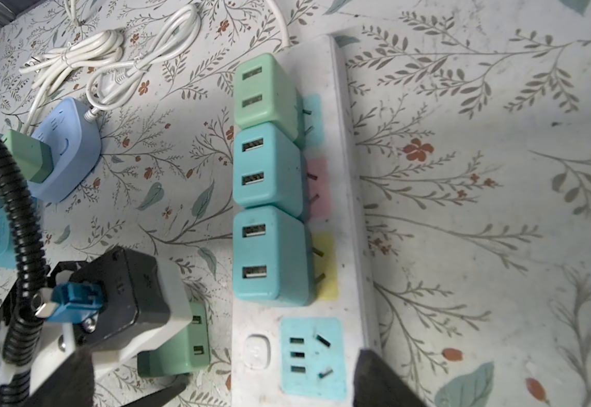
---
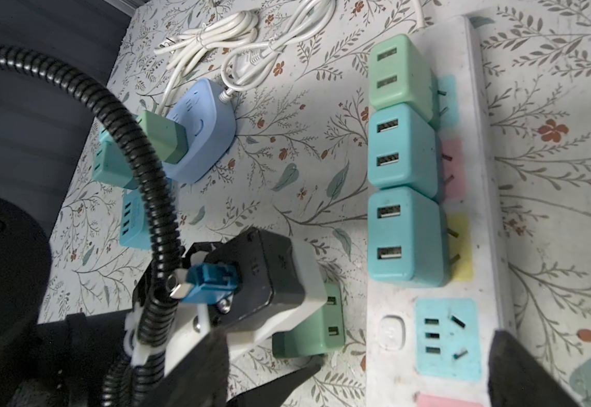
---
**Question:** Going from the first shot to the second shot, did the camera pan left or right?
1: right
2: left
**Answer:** 2

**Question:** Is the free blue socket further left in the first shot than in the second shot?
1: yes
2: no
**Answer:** 1

